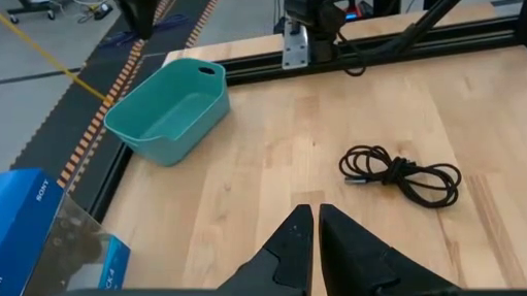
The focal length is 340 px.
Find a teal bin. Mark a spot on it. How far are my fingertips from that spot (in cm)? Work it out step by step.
Where the fingertips would meet: at (314, 224), depth ≈ 11.0 cm
Teal bin: at (167, 114), depth ≈ 65.3 cm
Ahead = object depth - fingertip depth = 65.3 - 11.0 = 54.3 cm
Right of the fingertips ≈ -23.7 cm
Down from the fingertips ≈ -11.9 cm
Distance = sqrt(ahead^2 + right^2 + down^2) = sqrt(54.3^2 + (-23.7)^2 + (-11.9)^2) = 60.4 cm
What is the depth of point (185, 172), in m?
0.551
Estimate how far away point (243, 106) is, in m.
0.633
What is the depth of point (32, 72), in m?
2.864
